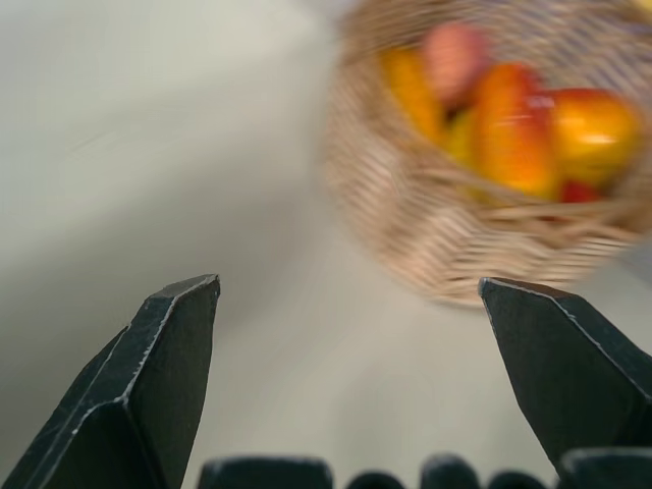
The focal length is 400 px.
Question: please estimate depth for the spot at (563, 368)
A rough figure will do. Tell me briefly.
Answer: Approximately 7 cm.

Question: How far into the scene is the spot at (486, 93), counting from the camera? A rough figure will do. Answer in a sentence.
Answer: I'd estimate 25 cm.

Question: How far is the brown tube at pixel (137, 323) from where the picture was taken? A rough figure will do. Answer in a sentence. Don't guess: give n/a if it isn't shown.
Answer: n/a

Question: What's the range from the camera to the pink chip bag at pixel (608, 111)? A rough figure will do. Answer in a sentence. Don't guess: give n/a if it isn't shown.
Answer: n/a

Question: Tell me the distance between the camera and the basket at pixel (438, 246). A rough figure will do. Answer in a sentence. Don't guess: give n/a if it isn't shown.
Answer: Its depth is about 22 cm.

